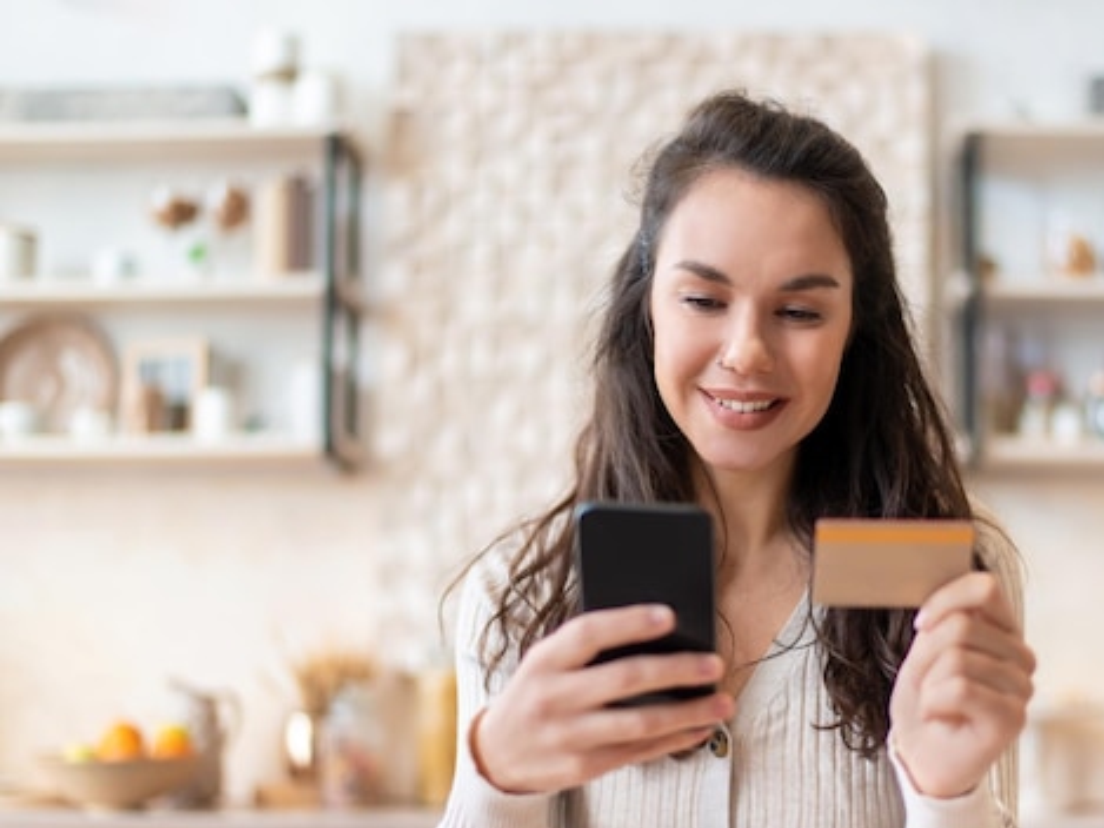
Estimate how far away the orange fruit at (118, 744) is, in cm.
322.3
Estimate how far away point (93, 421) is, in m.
3.559
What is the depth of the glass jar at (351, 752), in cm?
340.4
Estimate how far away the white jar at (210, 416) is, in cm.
354.5
